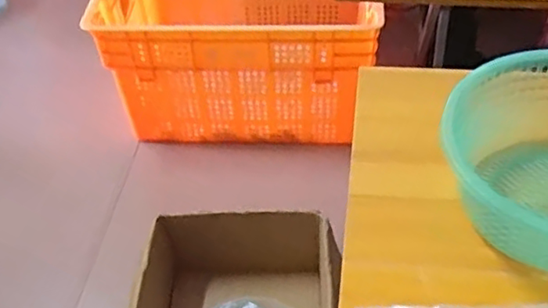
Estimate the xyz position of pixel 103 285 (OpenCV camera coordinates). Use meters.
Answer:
(-0.366, 0.285, 1.300)

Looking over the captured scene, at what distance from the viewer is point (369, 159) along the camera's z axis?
0.659 metres

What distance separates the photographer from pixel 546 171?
62.8 centimetres

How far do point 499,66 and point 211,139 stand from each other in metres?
0.894

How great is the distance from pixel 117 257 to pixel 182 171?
0.801 ft

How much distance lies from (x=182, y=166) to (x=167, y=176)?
39 mm

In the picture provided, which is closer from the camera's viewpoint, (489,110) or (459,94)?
(459,94)

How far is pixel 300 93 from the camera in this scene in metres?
1.315

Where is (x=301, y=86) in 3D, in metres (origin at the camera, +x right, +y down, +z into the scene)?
(0.056, -0.134, 1.303)

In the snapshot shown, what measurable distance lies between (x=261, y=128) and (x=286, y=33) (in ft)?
0.830

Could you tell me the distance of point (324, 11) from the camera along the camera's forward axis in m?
1.596

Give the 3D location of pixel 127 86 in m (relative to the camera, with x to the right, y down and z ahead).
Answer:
(-0.317, -0.141, 1.359)

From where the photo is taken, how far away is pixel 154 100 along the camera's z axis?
1379 millimetres

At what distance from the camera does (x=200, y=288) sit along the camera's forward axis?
3.730 feet

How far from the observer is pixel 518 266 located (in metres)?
0.551

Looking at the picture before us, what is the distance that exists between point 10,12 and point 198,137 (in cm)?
87.0

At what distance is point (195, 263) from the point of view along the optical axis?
3.695ft

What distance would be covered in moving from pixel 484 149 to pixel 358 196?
15.2cm

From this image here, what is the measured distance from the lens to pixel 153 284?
3.564ft
